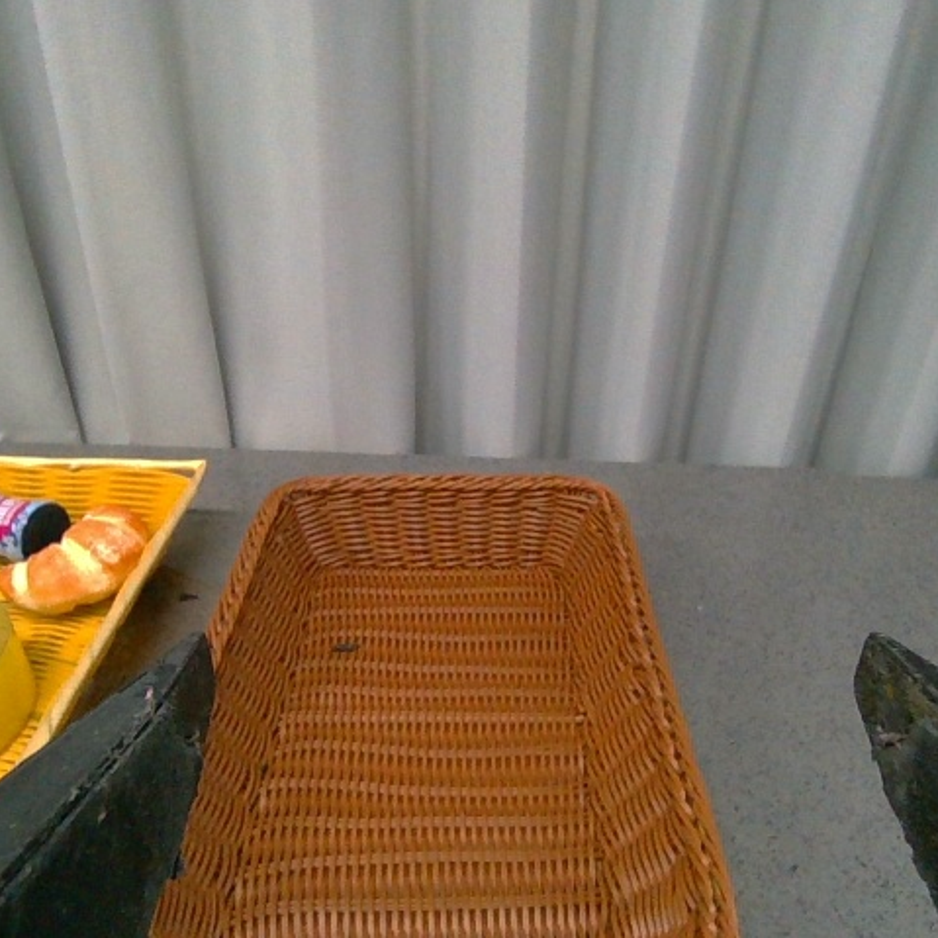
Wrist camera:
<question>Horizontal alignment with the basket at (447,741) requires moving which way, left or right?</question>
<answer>Left.</answer>
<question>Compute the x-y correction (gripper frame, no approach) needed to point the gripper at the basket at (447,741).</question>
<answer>Left 1.3 centimeters, then down 26.5 centimeters.</answer>
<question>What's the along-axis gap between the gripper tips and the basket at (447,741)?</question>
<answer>Approximately 21.8 centimeters.</answer>
